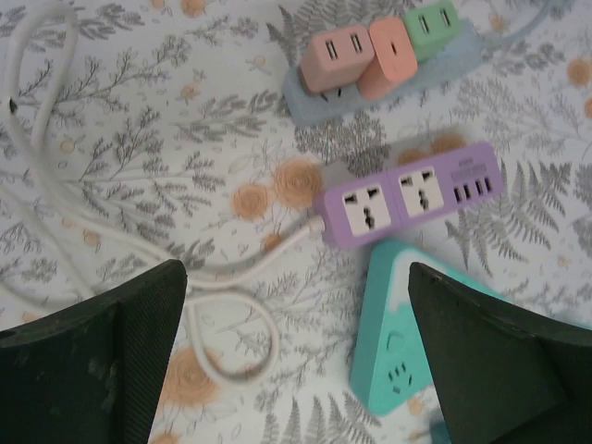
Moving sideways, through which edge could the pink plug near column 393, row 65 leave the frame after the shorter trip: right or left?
right
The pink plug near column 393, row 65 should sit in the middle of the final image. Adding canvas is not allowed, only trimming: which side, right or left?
left
